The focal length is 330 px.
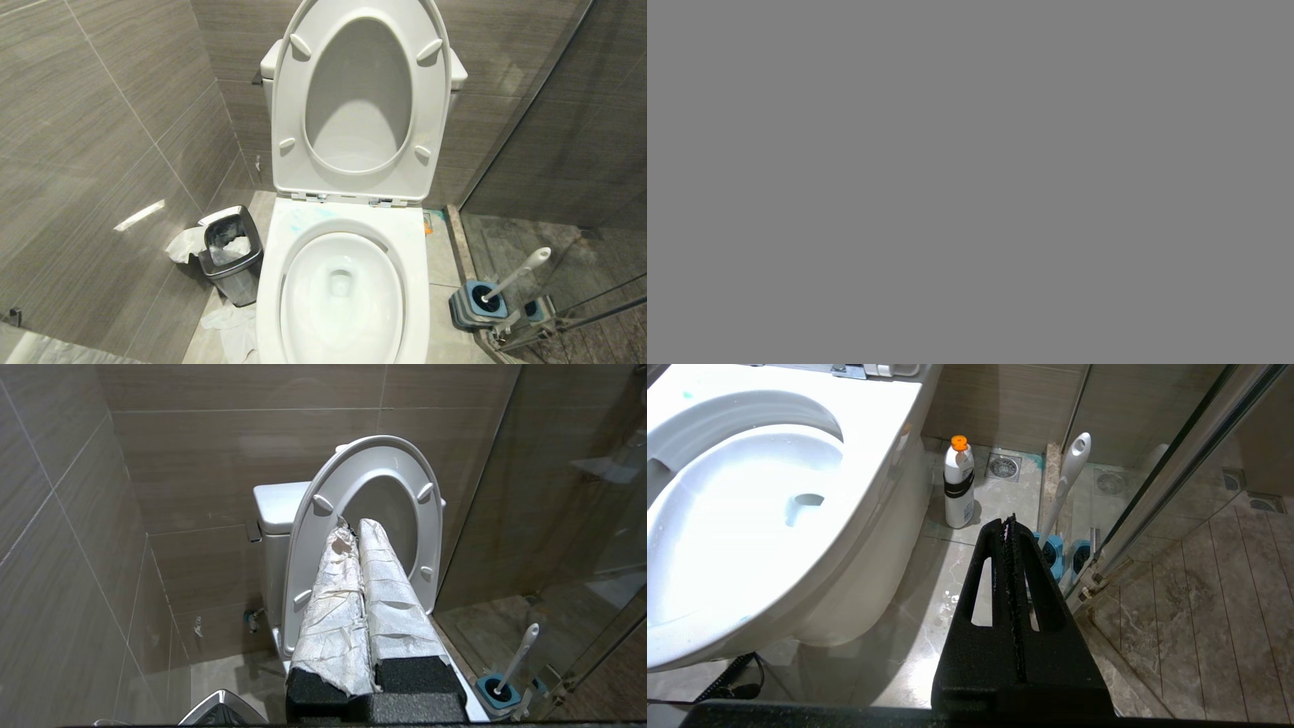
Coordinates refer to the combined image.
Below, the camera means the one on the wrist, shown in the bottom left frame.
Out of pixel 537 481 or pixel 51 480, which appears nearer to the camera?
pixel 51 480

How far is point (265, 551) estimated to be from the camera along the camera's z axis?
684 millimetres

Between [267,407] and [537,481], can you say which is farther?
[537,481]

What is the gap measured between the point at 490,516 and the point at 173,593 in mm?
1107

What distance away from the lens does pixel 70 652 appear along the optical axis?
39.0cm

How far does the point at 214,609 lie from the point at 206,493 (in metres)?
0.43

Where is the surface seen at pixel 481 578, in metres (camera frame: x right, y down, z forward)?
(0.665, 0.113, 1.374)

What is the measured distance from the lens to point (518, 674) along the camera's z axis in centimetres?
98.2

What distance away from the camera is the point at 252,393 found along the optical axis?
0.73 m

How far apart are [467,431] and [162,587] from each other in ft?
3.32

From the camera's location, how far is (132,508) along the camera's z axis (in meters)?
0.75

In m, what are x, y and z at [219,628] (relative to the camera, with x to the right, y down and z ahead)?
(-0.368, 0.273, 1.154)

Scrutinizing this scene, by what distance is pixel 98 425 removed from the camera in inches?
23.47

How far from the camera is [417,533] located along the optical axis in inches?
28.16

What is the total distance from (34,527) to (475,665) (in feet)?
4.36

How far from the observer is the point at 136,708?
0.59 m

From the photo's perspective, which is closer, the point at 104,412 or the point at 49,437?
the point at 49,437

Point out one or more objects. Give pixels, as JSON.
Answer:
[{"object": "toilet brush", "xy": [516, 657]}]
